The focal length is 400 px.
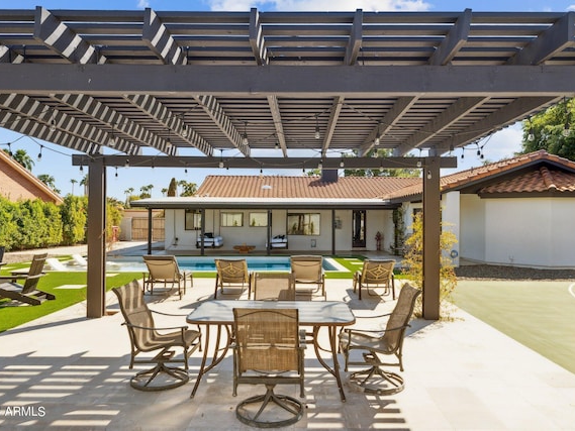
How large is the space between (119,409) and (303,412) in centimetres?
183

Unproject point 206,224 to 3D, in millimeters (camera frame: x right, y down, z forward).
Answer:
(-4472, 504, 22369)

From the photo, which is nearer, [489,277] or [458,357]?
[458,357]

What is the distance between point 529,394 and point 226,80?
14.9 feet

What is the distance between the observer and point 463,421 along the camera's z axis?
3.76 meters

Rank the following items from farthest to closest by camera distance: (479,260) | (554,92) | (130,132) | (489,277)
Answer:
1. (479,260)
2. (489,277)
3. (130,132)
4. (554,92)

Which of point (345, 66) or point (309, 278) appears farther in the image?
point (309, 278)

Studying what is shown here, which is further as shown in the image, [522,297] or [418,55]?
[522,297]

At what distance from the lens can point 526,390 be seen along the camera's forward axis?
14.6 ft

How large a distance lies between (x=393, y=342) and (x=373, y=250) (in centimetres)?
1792

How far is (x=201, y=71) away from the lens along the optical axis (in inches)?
135

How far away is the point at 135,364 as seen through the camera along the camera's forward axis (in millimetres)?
5062

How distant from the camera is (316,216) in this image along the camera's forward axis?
22.3 metres

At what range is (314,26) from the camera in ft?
10.7

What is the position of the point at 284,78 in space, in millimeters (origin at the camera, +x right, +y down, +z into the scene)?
(-24, -1176, 3437)

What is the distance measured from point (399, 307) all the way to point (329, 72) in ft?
9.82

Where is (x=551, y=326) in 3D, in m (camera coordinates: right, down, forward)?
(4.76, 2.00, 7.14)

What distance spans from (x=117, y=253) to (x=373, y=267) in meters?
15.5

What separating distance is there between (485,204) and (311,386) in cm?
1422

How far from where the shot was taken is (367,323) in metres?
7.41

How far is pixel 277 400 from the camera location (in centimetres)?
400

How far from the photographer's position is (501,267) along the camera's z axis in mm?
14612

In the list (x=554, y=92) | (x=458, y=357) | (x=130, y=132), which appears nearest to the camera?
(x=554, y=92)
